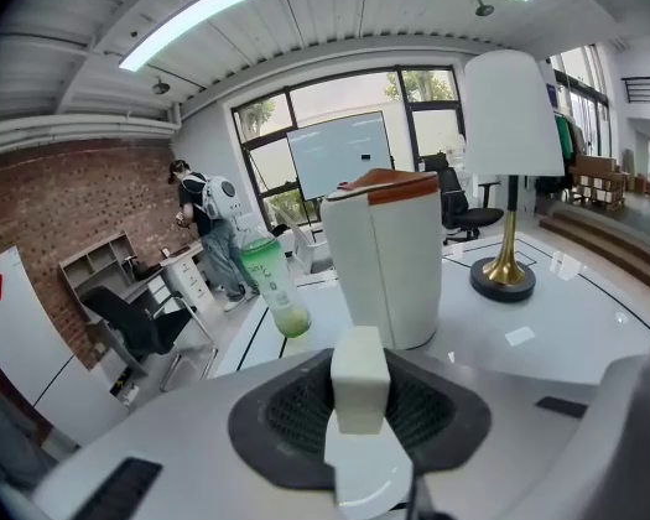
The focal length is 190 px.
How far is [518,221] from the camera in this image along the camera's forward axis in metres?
1.90

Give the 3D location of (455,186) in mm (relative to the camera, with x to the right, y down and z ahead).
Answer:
(1484, -871, 1770)

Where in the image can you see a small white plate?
(374, 494)

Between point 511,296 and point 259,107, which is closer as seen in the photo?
point 511,296

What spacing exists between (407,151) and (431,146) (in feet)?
1.36

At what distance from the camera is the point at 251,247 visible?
267 millimetres

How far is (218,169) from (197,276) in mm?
1670

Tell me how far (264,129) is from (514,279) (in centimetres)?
343.4

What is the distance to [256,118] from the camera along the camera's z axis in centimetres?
252.4

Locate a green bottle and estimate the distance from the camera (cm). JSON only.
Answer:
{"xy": [276, 286], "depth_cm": 28.8}

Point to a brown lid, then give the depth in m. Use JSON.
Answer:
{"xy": [404, 191], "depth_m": 0.152}

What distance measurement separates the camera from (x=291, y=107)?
7.792 ft

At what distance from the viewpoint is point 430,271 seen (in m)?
0.19

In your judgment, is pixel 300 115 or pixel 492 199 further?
pixel 300 115

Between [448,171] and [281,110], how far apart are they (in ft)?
8.43

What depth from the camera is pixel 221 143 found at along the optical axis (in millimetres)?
2452

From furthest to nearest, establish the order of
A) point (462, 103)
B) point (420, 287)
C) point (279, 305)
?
point (462, 103) > point (279, 305) > point (420, 287)

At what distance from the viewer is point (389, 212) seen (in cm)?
16.1

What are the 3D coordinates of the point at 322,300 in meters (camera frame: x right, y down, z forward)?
(-0.006, 0.090, 0.412)

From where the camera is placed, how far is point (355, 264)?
200 mm
